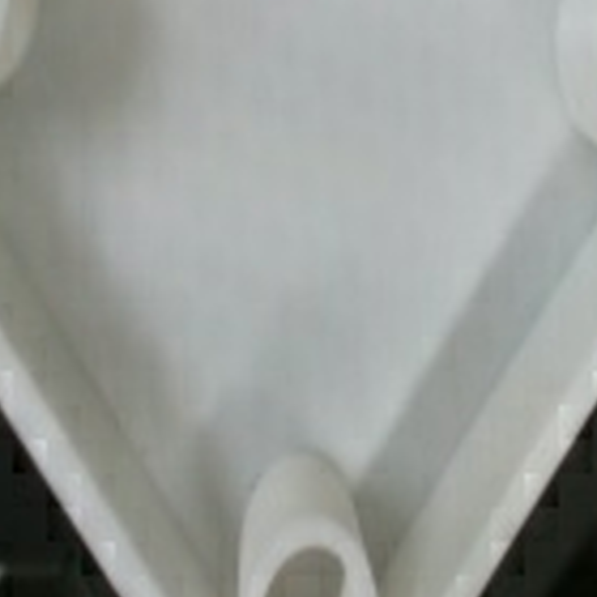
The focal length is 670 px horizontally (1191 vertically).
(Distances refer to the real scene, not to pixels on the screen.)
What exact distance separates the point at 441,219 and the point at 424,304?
1.4cm

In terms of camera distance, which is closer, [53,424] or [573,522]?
[53,424]

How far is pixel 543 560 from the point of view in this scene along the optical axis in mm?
195

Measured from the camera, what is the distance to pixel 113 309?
16.9 centimetres

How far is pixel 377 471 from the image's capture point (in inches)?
7.19

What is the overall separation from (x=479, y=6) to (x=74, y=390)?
0.113m

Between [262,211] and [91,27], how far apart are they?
1.85 inches

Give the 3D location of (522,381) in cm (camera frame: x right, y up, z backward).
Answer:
(5.9, -1.2, -17.5)

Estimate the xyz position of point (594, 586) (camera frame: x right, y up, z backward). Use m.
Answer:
(0.088, -0.048, -0.199)

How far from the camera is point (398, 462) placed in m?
0.183

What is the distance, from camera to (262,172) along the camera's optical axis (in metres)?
0.169

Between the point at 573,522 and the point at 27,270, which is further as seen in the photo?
the point at 573,522

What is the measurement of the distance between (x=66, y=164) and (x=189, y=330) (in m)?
0.037

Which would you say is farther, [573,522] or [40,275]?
[573,522]

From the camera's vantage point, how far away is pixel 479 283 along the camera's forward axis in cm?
18.0

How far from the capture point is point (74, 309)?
6.60 inches

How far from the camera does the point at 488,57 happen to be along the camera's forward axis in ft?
0.567

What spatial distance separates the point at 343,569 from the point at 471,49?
0.085 meters

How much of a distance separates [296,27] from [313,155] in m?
0.018

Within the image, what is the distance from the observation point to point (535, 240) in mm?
180

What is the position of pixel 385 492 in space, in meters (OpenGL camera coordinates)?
(0.024, -0.030, -0.184)
